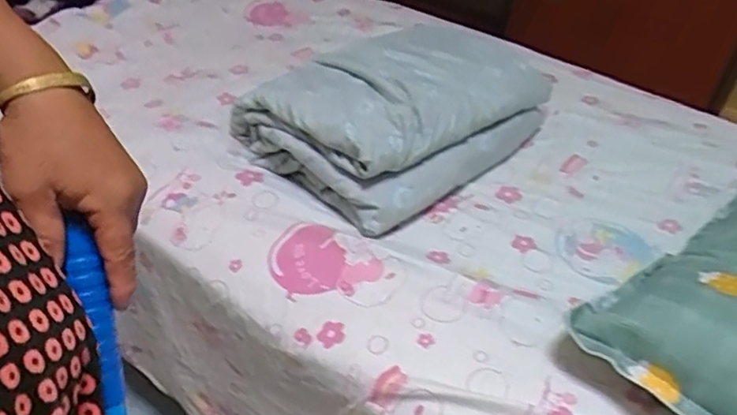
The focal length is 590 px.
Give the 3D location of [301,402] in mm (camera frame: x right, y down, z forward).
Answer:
(-86, 252, 757)

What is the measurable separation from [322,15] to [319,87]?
45.4 centimetres

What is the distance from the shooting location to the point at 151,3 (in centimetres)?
134.3

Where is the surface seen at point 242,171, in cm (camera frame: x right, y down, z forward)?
(-19.4, -5.5, 90.7)

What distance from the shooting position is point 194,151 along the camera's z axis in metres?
0.963

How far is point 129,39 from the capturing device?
1.212 m

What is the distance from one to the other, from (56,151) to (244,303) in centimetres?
47.2

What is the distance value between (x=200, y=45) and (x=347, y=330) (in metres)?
0.816

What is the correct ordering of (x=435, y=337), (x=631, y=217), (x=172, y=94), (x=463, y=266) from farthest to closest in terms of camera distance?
(x=172, y=94), (x=631, y=217), (x=463, y=266), (x=435, y=337)

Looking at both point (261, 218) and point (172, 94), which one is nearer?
point (261, 218)

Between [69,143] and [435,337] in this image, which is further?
[435,337]

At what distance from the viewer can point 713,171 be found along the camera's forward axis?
3.123ft

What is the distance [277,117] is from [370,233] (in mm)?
221

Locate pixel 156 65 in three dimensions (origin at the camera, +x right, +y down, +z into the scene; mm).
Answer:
(-419, -280, 1163)

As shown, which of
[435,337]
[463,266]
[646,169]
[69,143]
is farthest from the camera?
[646,169]

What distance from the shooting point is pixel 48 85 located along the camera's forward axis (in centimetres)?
32.4

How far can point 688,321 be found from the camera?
58.1cm

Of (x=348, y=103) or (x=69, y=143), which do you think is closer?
(x=69, y=143)

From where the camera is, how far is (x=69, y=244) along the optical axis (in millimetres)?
336

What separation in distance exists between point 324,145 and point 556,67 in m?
0.563

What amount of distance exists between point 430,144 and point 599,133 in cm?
35.4

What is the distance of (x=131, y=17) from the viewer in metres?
1.289

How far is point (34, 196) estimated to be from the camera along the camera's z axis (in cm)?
31.2
